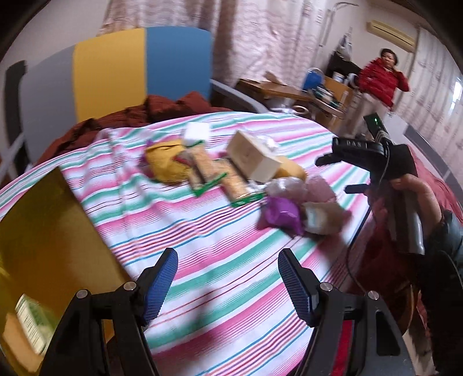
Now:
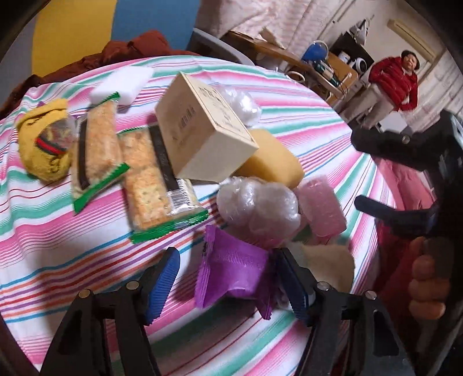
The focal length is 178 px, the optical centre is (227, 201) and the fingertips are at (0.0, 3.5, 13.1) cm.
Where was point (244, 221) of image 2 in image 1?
[282, 195]
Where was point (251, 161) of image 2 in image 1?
[279, 170]
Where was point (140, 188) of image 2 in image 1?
[234, 183]
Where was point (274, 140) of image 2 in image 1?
[290, 161]
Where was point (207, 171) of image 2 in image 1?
[261, 176]
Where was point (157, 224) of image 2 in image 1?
[243, 199]
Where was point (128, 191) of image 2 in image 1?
[227, 185]
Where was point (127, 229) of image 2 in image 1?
[227, 203]
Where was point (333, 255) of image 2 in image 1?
[328, 205]
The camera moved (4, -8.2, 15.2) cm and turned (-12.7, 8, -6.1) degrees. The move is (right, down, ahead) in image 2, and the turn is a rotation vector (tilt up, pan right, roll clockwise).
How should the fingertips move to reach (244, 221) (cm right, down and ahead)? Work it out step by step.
Same point in image 1: (282, 195)
Lens distortion: small
Corrected for the turn = (282, 195) rotated by (12.7, -8, 6.1) degrees = (259, 160)
Disparity in y = 160 - 221 = -61 px
Pixels from centre = 160 - 201 = -41 px
Depth = (focal length * move down - pixels from centre * move ahead) / disparity = (178 * (-8.2) - (-41) * 15.2) / (-61) = (-1459.6 - (-623.2)) / (-61) = -836.4 / (-61) = 13.7 cm
Right of the camera = (x - centre x) * depth / focal length = (244 - 227) * 13.7 / 178 = 1.3 cm
Down from the camera = (y - centre y) * depth / focal length = (221 - 201) * 13.7 / 178 = 1.5 cm
Offset = (right, down, depth) - fingertips = (1.3, 1.5, 13.7) - (0.0, 3.5, 13.1) = (1.3, -2.0, 0.6) cm
Between the fingers? maybe
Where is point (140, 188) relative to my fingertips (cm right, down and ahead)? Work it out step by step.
Same point in image 1: (234, 183)
Lens distortion: too large to triangulate
Depth by eye ≈ 11.8 cm
Right of the camera ≈ -6.3 cm
Down from the camera ≈ -1.0 cm
Offset = (right, down, depth) - fingertips = (-6.3, -1.0, 11.8) - (0.0, 3.5, 13.1) = (-6.3, -4.5, -1.3) cm
Between the fingers? no
